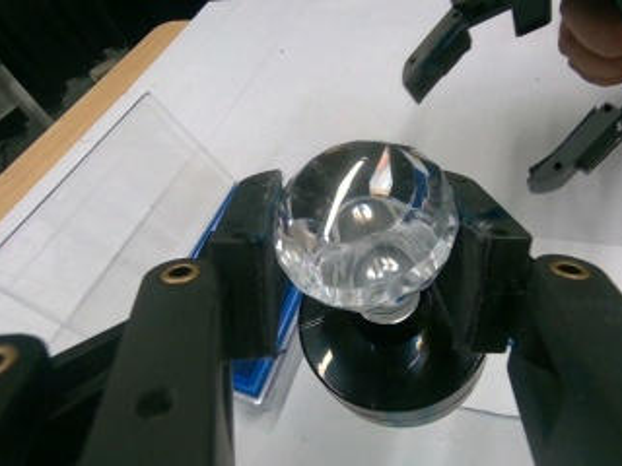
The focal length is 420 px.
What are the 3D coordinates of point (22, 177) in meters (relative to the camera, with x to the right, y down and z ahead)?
(-0.294, -0.057, 0.443)

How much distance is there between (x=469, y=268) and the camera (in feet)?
0.262

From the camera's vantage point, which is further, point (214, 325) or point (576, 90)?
point (576, 90)

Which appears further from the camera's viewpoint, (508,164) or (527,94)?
(527,94)

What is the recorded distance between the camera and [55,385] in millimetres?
65

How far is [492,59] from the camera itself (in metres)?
0.356

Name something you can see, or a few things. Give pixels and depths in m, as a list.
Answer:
- crystal-knobbed stamp [366,233]: 0.073 m

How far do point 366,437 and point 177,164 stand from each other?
0.657ft

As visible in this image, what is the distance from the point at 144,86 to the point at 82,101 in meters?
0.101

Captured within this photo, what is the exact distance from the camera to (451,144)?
0.304 m

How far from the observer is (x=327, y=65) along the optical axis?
0.412 meters

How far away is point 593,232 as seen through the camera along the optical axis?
0.234 m

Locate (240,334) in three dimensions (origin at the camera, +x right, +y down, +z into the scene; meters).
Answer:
(-0.014, 0.020, 0.083)

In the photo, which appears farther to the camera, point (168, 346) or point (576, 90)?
point (576, 90)

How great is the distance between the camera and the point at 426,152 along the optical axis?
306 millimetres

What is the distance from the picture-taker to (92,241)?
0.238 metres

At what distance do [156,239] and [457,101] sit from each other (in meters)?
0.249

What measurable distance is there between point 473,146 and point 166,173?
0.213m
